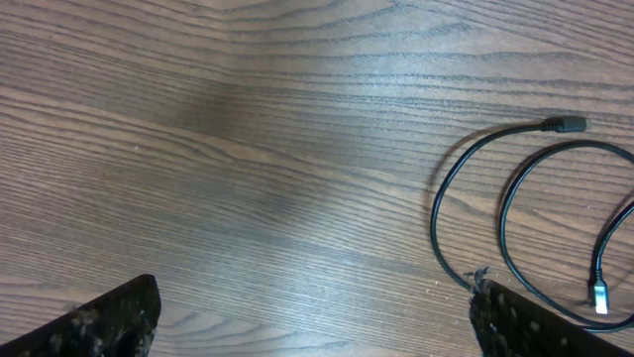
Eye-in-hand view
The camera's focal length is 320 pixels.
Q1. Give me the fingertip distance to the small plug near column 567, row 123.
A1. Close to 25.5 cm.

